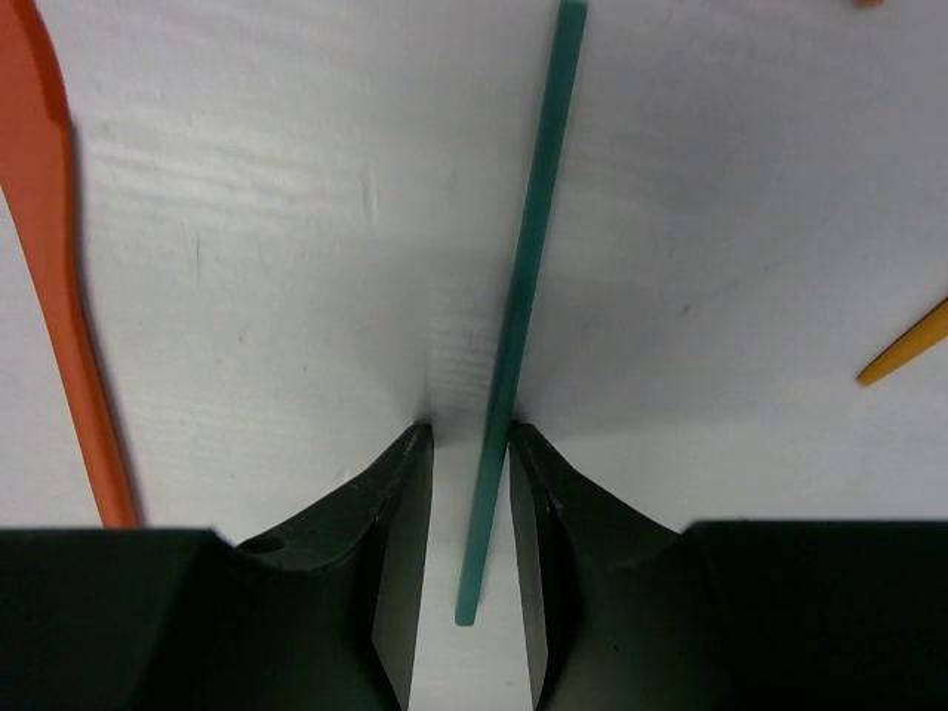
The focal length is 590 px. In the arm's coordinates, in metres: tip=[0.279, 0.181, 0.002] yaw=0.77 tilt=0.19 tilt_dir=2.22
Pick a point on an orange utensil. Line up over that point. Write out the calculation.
Orange utensil: at (37, 181)
Going straight down, the gripper lands at: (469, 434)
Gap right in the picture ≈ -0.075 m
Gap up in the picture ≈ 0.070 m
Picture right, in the arm's axes = (cos(yaw), sin(yaw)) = (cos(0.77), sin(0.77)) = (0.718, 0.696)
Picture up, in the arm's axes = (-sin(yaw), cos(yaw)) = (-0.696, 0.718)
Move = gap right × picture right + gap up × picture up = -0.075 × (0.718, 0.696) + 0.070 × (-0.696, 0.718) = (-0.103, -0.002) m
Target = tip + move = (0.279, 0.181) + (-0.103, -0.002) = (0.176, 0.179) m
Length of the move = √((-0.103)² + (-0.002)²) = 0.103 m
Lined up already (within 0.02 m)? 0.103 ≥ 0.02, so no
